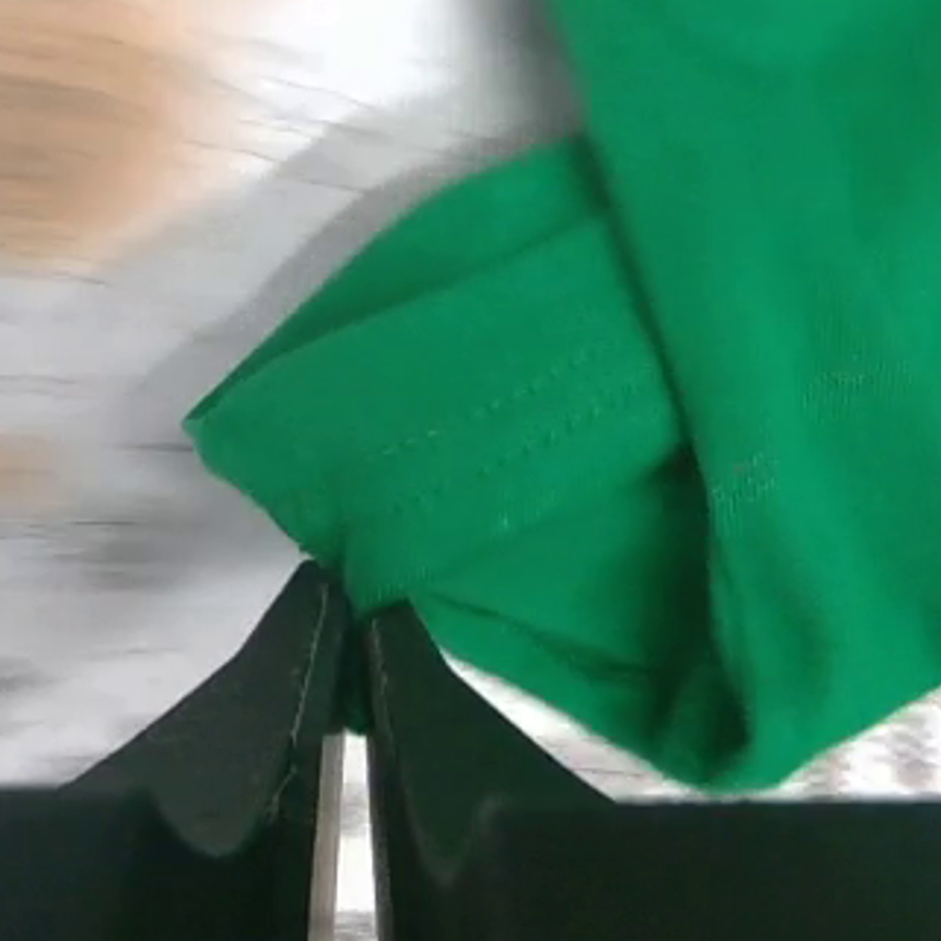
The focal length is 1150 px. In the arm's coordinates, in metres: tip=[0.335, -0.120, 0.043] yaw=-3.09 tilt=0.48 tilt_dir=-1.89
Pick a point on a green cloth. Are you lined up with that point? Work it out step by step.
Green cloth: at (913, 268)
Spot straight below the gripper: (313, 491)
Offset right in the picture ≈ 0.086 m
Offset up in the picture ≈ 0.035 m
Picture right, in the arm's axes = (cos(yaw), sin(yaw)) = (cos(-3.09), sin(-3.09)) = (-0.999, -0.052)
Picture up, in the arm's axes = (-sin(yaw), cos(yaw)) = (0.052, -0.999)
Move = offset right × picture right + offset up × picture up = 0.086 × (-0.999, -0.052) + 0.035 × (0.052, -0.999) = (-0.084, -0.039) m
Goal = tip + move = (0.335, -0.120) + (-0.084, -0.039) = (0.251, -0.159) m
Length of the move = √((-0.084)² + (-0.039)²) = 0.093 m
Lined up (within 0.02 m)? 0.093 ≥ 0.02, so no
